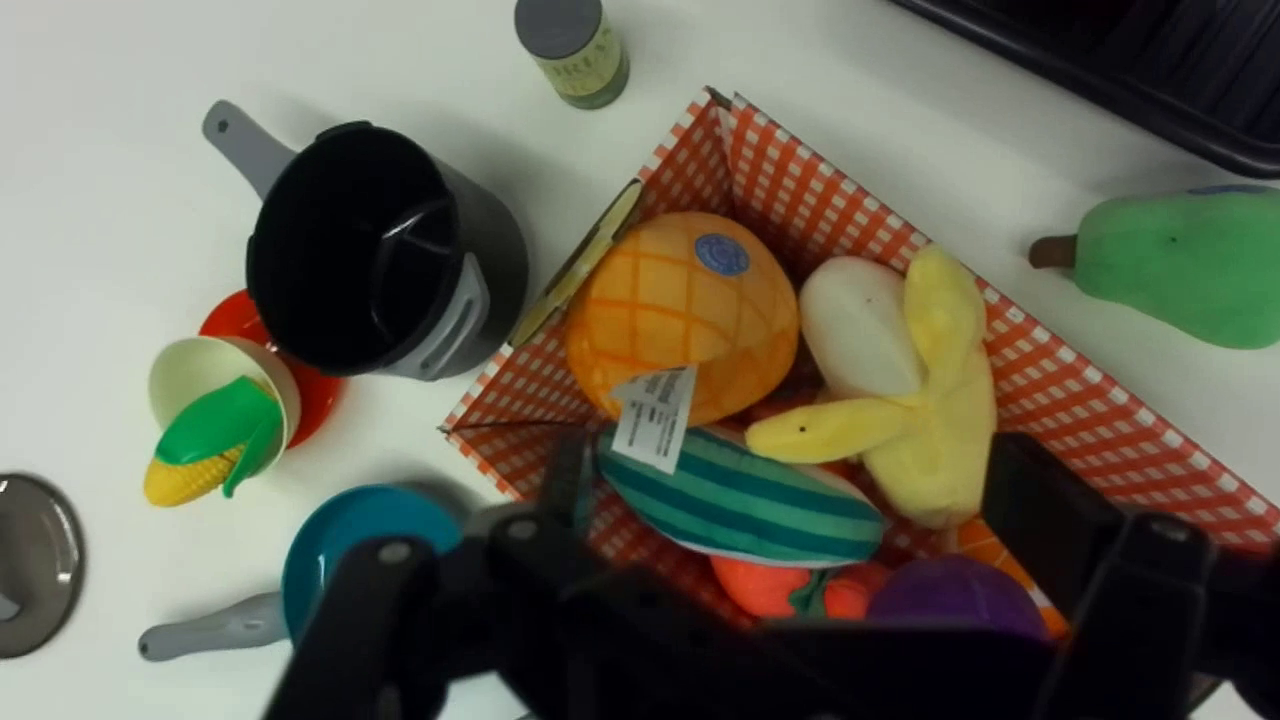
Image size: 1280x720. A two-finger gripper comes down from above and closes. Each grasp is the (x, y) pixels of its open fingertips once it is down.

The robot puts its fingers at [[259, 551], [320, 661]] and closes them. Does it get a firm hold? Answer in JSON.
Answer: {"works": true}

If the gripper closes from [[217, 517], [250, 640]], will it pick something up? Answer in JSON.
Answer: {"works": false, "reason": "off_balance"}

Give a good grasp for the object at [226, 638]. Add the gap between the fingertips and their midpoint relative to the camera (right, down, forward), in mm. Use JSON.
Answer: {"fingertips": [[273, 538], [311, 663]], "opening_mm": 72, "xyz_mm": [-195, 133, 409]}

